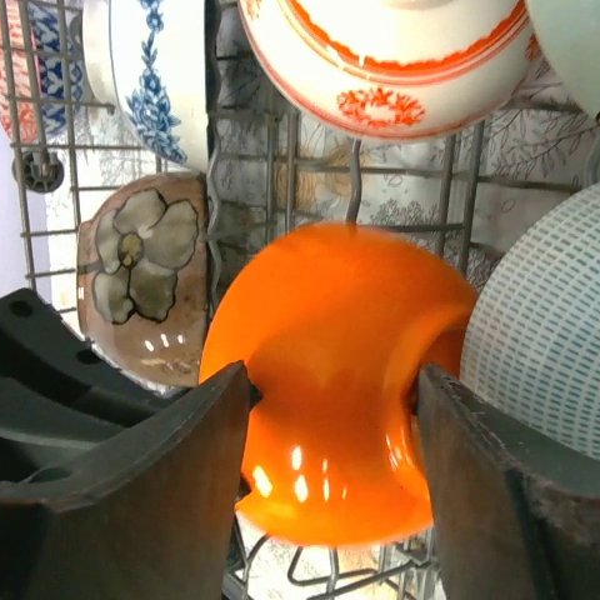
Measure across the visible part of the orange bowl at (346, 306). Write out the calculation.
True span ≈ 9.4 cm
Endpoints: (295, 543), (359, 226)
Apparent span = sqrt((359 - 295)^2 + (543 - 226)^2) = 323 px
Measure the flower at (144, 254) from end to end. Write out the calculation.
True span ≈ 6.8 cm
Endpoints: (140, 315), (149, 188)
Apparent span = sqrt((149 - 140)^2 + (315 - 188)^2) = 127 px
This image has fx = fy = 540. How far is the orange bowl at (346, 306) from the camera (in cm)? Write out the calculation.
Distance = focal length * true span / apparent span = 540 * 9.4 / 323 = 15.7 cm
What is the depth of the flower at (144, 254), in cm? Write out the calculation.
Distance = focal length * true span / apparent span = 540 * 6.8 / 127 = 28.9 cm
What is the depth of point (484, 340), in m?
0.146
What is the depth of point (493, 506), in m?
0.071
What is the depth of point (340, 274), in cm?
15.0
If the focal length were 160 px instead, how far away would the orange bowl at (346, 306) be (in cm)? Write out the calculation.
Distance = focal length * true span / apparent span = 160 * 9.4 / 323 = 4.7 cm
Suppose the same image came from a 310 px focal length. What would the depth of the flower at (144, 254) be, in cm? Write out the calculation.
Distance = focal length * true span / apparent span = 310 * 6.8 / 127 = 16.6 cm
